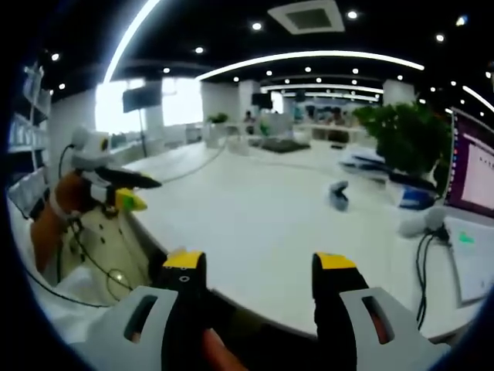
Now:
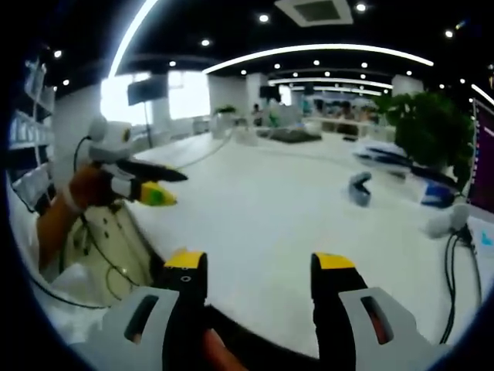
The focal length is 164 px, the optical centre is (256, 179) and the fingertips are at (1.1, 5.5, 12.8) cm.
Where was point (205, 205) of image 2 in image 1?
[203, 211]
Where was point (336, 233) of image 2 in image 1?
[316, 233]
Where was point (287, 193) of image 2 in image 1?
[275, 200]
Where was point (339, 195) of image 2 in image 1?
[321, 202]
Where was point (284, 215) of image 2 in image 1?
[273, 219]
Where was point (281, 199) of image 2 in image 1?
[270, 206]
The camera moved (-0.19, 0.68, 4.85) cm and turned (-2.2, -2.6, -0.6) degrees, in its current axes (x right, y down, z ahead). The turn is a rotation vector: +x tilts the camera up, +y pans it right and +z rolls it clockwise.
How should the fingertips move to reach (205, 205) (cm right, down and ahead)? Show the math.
In image 1: (203, 211)
Lens distortion: small
Without the rotation = (203, 211) rotated by (2.2, 2.6, 0.6) degrees = (211, 204)
Disparity in x = 211 − 205 = 6 px, too small to triangulate
Depth by eye ≈ 28.1 cm
Right of the camera ≈ -9.2 cm
Down from the camera ≈ 4.7 cm
Offset = (right, down, depth) − fingertips = (-9.2, 4.7, 28.1) − (1.1, 5.5, 12.8) = (-10.3, -0.8, 15.3) cm
Between the fingers? no
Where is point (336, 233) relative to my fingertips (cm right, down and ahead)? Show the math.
In image 1: (316, 233)
Lens distortion: too large to triangulate
Depth by eye ≈ 20.0 cm
Right of the camera ≈ 11.1 cm
Down from the camera ≈ 7.4 cm
Offset = (right, down, depth) − fingertips = (11.1, 7.4, 20.0) − (1.1, 5.5, 12.8) = (10.0, 1.9, 7.2) cm
Between the fingers? no
